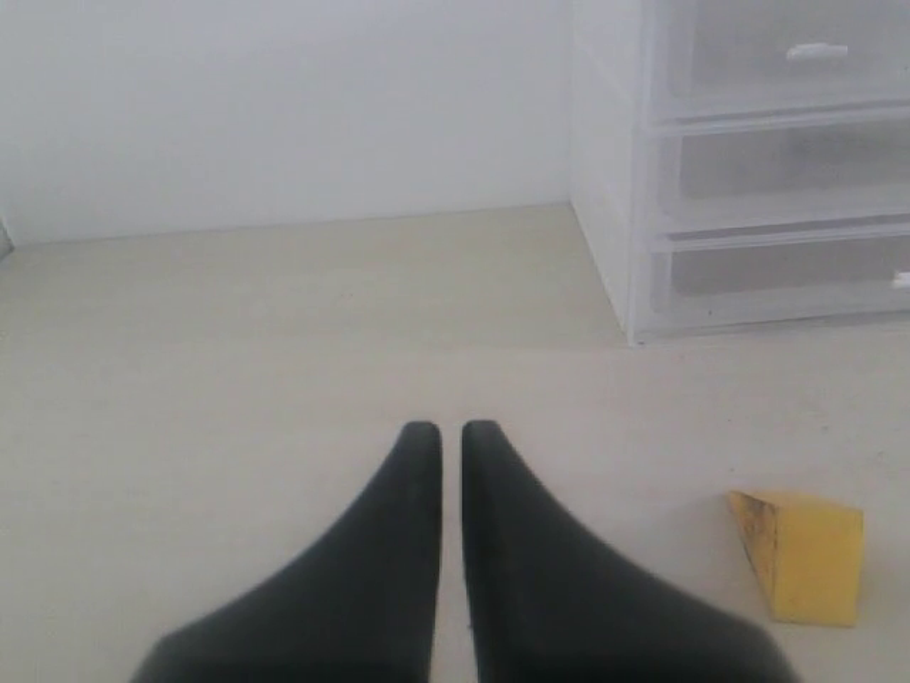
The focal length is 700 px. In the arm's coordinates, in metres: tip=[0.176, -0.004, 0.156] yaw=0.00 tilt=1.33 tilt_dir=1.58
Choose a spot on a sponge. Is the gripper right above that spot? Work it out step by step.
Sponge: at (805, 554)
Where the gripper would land: below the image
Gap right in the image: about 0.131 m
Gap up in the image: about 0.099 m
Image right, in the arm's axes = (cos(yaw), sin(yaw)) = (cos(0.00), sin(0.00)) = (1.000, 0.000)
Image up, in the arm's axes = (-sin(yaw), cos(yaw)) = (0.000, 1.000)
Move = gap right * image right + gap up * image up = 0.131 * (1.000, 0.000) + 0.099 * (0.000, 1.000) = (0.131, 0.099) m
Goal = tip + move = (0.176, -0.004) + (0.131, 0.099) = (0.307, 0.095) m
Length of the move = sqrt(0.131^2 + 0.099^2) = 0.164 m
Lined up (within 0.02 m)? 0.164 >= 0.02, so no
